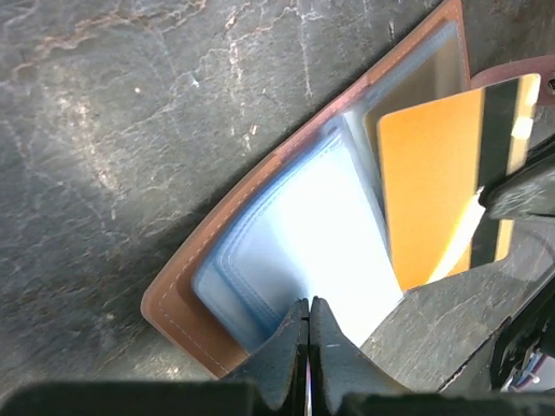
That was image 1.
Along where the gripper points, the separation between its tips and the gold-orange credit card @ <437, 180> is 3.9 centimetres.
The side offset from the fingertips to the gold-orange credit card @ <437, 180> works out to 4.7 centimetres to the right.
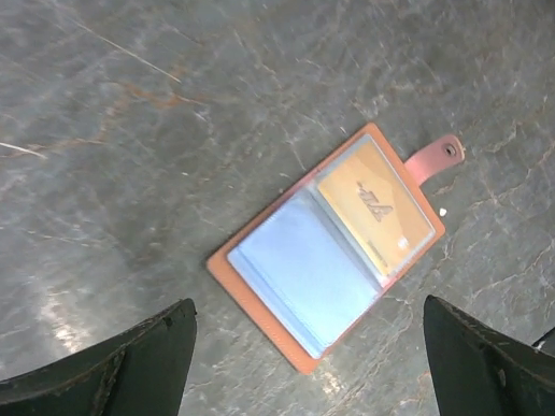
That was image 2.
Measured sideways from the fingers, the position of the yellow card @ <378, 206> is 4.9 centimetres to the right.
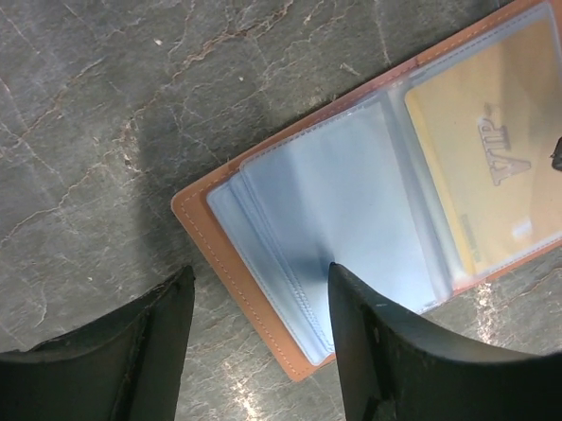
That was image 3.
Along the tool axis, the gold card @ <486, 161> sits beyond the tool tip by 3.1 centimetres.
